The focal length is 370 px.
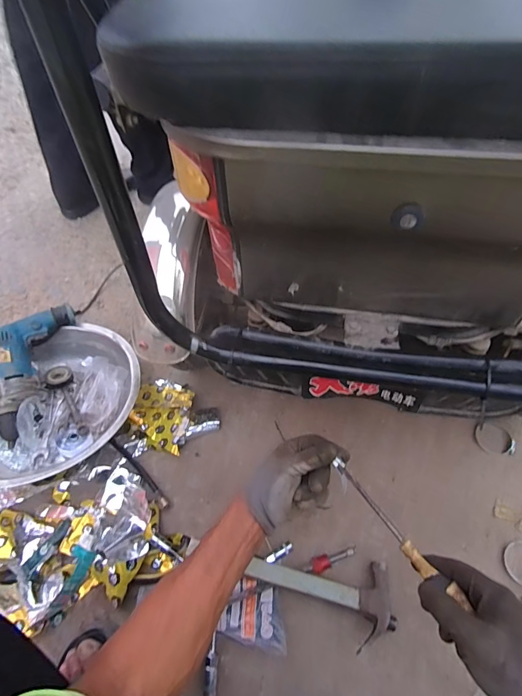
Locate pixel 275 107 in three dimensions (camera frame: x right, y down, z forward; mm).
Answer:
(12, -209, 323)

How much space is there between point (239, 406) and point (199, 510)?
221mm

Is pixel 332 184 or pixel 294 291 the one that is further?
pixel 294 291

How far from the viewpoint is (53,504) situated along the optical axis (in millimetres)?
702

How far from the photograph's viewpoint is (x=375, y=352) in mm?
488

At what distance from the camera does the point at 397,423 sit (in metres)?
0.766

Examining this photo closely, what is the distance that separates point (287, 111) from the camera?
12.73 inches

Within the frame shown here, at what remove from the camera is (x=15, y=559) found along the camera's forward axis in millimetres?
644

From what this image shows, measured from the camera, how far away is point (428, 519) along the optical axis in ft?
2.239

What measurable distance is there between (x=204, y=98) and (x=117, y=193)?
0.113 metres

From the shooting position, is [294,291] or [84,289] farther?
[84,289]

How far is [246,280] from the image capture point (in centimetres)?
52.8

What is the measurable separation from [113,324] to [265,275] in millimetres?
592

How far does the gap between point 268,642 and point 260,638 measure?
0.040 feet

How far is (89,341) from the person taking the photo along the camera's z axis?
844mm

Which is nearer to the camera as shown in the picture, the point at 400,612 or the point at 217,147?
the point at 217,147

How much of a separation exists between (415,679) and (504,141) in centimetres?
71.8

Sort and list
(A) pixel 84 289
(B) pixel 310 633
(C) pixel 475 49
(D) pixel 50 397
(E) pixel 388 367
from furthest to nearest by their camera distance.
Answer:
(A) pixel 84 289
(D) pixel 50 397
(B) pixel 310 633
(E) pixel 388 367
(C) pixel 475 49

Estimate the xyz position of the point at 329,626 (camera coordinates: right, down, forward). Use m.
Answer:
(0.108, 0.442, 0.590)

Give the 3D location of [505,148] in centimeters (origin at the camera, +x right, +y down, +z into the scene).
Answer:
(19.6, -16.0, 29.9)

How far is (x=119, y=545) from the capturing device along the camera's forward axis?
0.627 m

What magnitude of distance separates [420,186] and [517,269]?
18.6cm

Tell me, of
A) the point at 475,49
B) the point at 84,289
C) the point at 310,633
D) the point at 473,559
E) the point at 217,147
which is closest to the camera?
the point at 475,49
